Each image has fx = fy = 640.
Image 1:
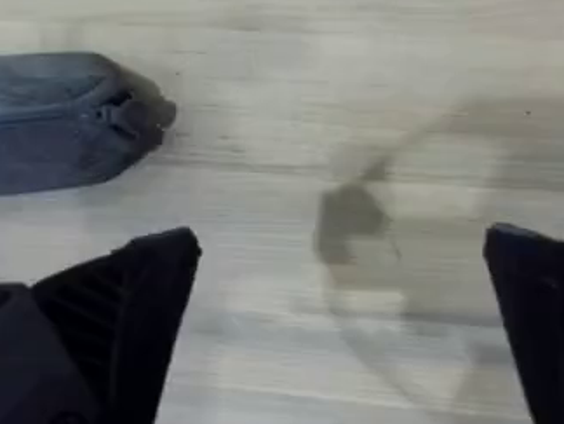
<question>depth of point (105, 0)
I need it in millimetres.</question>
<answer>428 millimetres</answer>
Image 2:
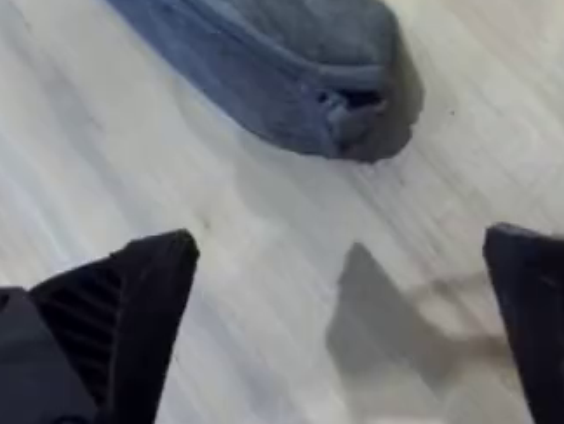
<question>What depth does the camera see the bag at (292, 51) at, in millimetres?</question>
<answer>246 millimetres</answer>
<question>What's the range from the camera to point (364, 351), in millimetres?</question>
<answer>307 millimetres</answer>
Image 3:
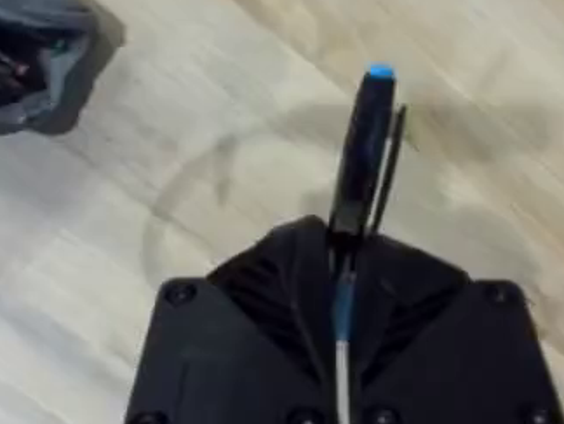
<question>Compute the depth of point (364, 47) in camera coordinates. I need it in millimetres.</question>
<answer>396 millimetres</answer>
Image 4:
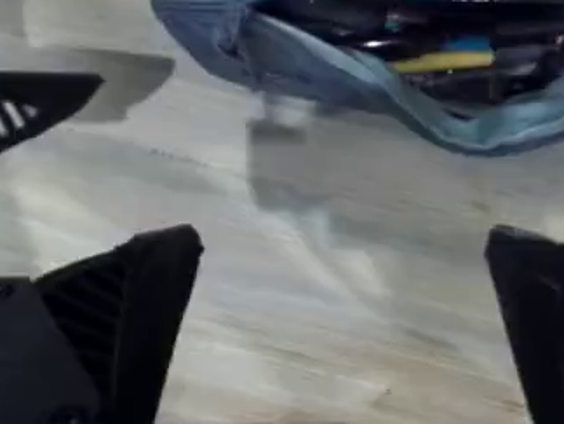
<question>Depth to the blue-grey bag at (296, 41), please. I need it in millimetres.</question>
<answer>284 millimetres</answer>
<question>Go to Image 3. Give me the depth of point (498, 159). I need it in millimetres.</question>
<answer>409 millimetres</answer>
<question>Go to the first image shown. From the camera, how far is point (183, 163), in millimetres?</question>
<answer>427 millimetres</answer>
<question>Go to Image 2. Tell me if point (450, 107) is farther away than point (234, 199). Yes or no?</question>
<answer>No</answer>
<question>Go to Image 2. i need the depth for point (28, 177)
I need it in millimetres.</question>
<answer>411 millimetres</answer>
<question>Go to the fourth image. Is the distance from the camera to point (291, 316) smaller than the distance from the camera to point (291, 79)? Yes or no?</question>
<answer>No</answer>
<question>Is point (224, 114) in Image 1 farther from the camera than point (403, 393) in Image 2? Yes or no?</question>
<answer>Yes</answer>
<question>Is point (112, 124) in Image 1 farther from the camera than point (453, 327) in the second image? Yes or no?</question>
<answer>Yes</answer>
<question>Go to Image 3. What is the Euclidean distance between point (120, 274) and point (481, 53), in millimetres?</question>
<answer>271 millimetres</answer>
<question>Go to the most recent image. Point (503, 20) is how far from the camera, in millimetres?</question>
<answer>310 millimetres</answer>
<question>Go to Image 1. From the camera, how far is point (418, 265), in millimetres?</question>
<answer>401 millimetres</answer>
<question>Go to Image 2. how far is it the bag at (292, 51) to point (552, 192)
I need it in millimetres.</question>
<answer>127 millimetres</answer>
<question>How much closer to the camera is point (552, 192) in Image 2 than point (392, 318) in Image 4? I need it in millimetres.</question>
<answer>141 millimetres</answer>
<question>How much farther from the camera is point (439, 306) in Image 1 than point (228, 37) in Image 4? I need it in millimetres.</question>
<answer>124 millimetres</answer>
